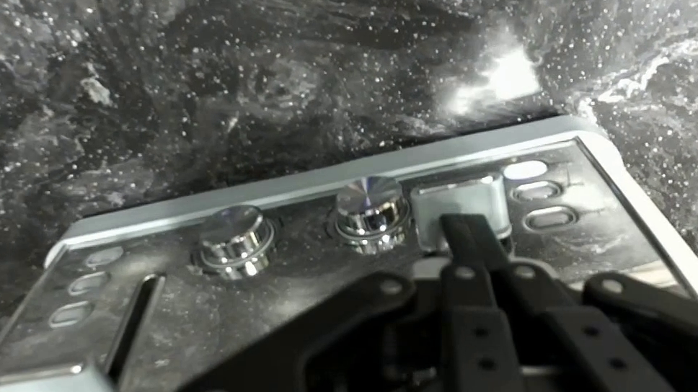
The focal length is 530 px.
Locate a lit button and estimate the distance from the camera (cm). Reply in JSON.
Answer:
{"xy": [525, 171], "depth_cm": 21.5}

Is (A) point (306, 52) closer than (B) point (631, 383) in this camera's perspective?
No

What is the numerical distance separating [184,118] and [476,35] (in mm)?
136

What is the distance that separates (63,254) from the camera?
24.2 centimetres

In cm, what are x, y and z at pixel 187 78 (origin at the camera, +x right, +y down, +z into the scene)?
(-7.1, -5.2, 23.5)

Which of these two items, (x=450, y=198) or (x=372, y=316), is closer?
(x=372, y=316)

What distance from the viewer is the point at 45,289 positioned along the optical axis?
221mm

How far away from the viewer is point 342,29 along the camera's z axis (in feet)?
0.74

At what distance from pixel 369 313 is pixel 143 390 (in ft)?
0.32

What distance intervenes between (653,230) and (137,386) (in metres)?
0.18

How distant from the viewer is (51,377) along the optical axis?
0.14 meters

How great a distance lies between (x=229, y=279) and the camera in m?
0.20

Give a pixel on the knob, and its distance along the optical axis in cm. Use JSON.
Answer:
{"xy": [370, 209], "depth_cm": 19.4}

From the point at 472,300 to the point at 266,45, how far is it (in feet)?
0.52

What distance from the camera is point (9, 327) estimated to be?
0.20 meters

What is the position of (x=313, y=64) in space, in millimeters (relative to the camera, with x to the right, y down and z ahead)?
(-16, -58, 232)

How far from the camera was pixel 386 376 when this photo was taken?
12.3cm

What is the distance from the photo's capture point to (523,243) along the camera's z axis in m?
0.18
